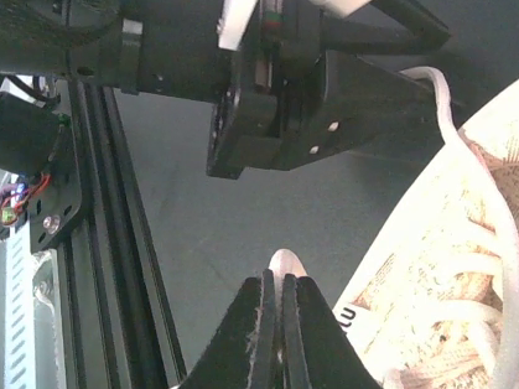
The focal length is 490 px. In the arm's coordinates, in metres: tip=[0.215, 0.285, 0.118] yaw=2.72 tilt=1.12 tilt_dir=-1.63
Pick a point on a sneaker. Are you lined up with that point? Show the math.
Sneaker: at (502, 304)
Where the gripper would land if it went straight down: (399, 337)
Gap right in the picture: about 0.027 m
Gap up in the picture: about 0.006 m
Picture right, in the arm's axes = (cos(yaw), sin(yaw)) = (cos(2.72), sin(2.72)) = (-0.912, 0.409)
Picture up, in the arm's axes = (-sin(yaw), cos(yaw)) = (-0.409, -0.912)
Move = gap right * picture right + gap up * picture up = 0.027 * (-0.912, 0.409) + 0.006 * (-0.409, -0.912) = (-0.027, 0.006) m
Goal = tip + move = (0.215, 0.285) + (-0.027, 0.006) = (0.188, 0.291) m
Length of the move = sqrt((-0.027)^2 + 0.006^2) = 0.028 m
Lined up (within 0.02 m)? 0.028 >= 0.02, so no
